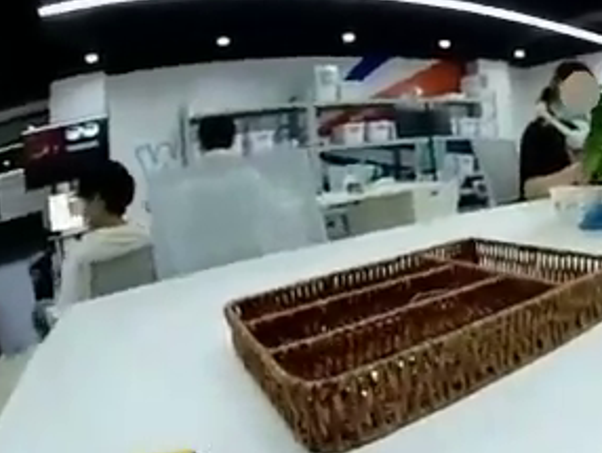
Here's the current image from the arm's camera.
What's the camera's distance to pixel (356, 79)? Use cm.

Approx. 575.4 cm.

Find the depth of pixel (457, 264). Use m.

Approx. 0.472 m.

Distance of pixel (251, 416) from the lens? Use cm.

Approx. 32.4 cm.

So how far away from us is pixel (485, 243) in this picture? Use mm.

Approx. 552 mm.

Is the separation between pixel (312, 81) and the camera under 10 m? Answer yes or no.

Yes.

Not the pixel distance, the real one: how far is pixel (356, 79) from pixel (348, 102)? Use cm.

Approx. 50.7 cm.

